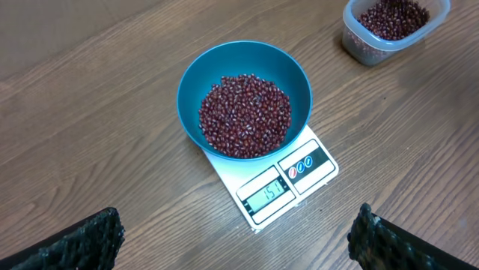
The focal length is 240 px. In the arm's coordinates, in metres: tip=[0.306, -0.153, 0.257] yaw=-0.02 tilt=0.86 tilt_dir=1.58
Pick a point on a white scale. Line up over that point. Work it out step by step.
White scale: at (270, 183)
Spot straight below the gripper: (244, 233)
Offset right in the picture ≈ 0.037 m
Offset up in the picture ≈ 0.067 m
Picture right, in the arm's axes = (cos(yaw), sin(yaw)) = (cos(-0.02), sin(-0.02)) = (1.000, -0.020)
Picture up, in the arm's axes = (-sin(yaw), cos(yaw)) = (0.020, 1.000)
Move = offset right · picture right + offset up · picture up = 0.037 · (1.000, -0.020) + 0.067 · (0.020, 1.000) = (0.038, 0.066) m
Target = tip + move = (0.306, -0.153) + (0.038, 0.066) = (0.344, -0.087) m
Distance to move = √(0.038² + 0.066²) = 0.076 m
Lined up to begin with (within 0.02 m)? 0.076 ≥ 0.02, so no
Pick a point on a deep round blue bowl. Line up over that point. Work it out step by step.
Deep round blue bowl: at (235, 58)
Spot straight below the gripper: (244, 233)
Offset right in the picture ≈ -0.014 m
Offset up in the picture ≈ 0.233 m
Picture right, in the arm's axes = (cos(yaw), sin(yaw)) = (cos(-0.02), sin(-0.02)) = (1.000, -0.020)
Picture up, in the arm's axes = (-sin(yaw), cos(yaw)) = (0.020, 1.000)
Move = offset right · picture right + offset up · picture up = -0.014 · (1.000, -0.020) + 0.233 · (0.020, 1.000) = (-0.009, 0.233) m
Target = tip + move = (0.306, -0.153) + (-0.009, 0.233) = (0.297, 0.080) m
Distance to move = √((-0.009)² + 0.233²) = 0.233 m
Lined up to begin with (within 0.02 m)? 0.233 ≥ 0.02, so no
